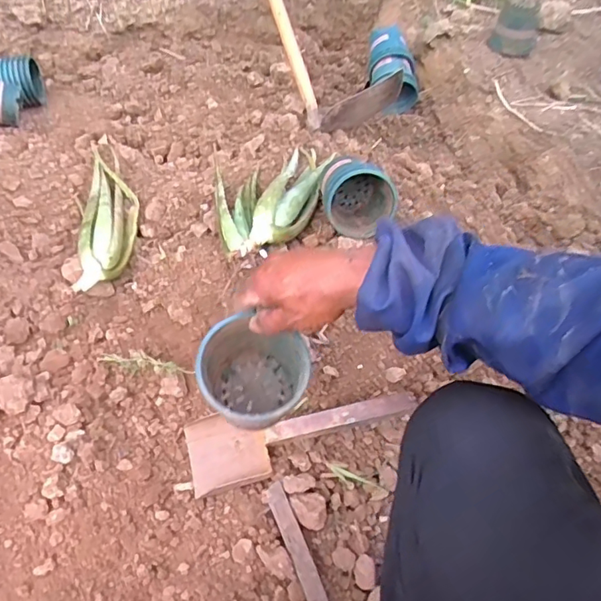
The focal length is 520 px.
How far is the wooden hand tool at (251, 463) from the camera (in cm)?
64.4
